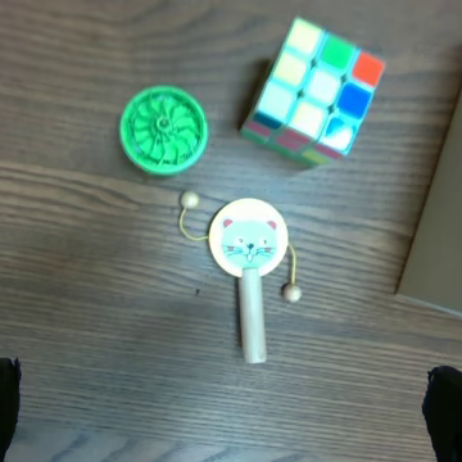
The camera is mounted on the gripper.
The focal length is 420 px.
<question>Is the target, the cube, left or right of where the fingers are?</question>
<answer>right</answer>
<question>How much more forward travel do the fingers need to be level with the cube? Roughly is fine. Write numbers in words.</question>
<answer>fifteen centimetres</answer>
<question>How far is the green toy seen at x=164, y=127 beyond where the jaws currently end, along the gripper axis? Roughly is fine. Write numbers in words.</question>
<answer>seventeen centimetres</answer>
